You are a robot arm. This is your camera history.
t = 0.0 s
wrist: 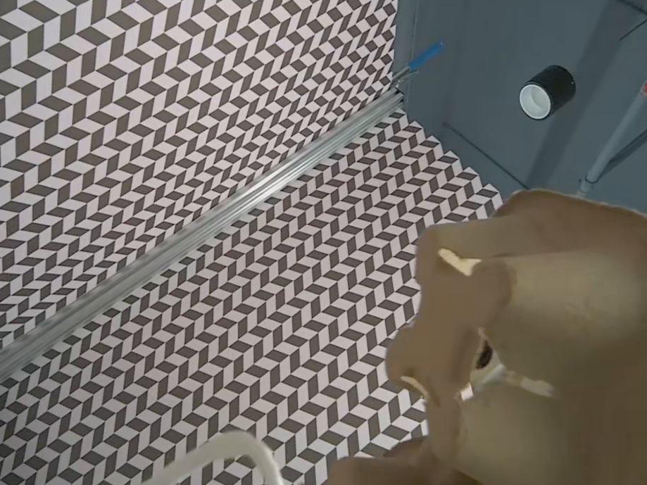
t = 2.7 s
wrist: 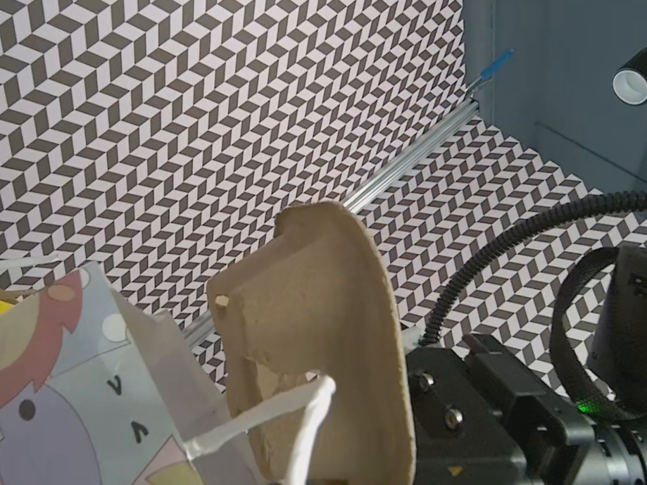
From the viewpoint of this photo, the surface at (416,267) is 95.9 cm away.
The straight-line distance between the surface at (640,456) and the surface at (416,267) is 74.2 cm.
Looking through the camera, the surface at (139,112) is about 65.6 cm away.
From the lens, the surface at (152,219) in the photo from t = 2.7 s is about 77.4 cm away.
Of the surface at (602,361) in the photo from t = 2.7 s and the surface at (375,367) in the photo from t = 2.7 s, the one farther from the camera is the surface at (602,361) in the photo from t = 2.7 s.
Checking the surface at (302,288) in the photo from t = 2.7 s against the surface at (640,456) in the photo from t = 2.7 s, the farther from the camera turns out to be the surface at (640,456) in the photo from t = 2.7 s.
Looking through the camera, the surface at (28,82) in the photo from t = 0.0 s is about 51.8 cm away.
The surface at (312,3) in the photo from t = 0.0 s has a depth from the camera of 73.5 cm.
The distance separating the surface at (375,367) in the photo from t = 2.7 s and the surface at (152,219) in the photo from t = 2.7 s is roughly 69.7 cm.
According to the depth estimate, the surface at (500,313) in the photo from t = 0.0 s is 13.9 cm from the camera.
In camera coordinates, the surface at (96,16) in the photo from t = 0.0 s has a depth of 52.5 cm.
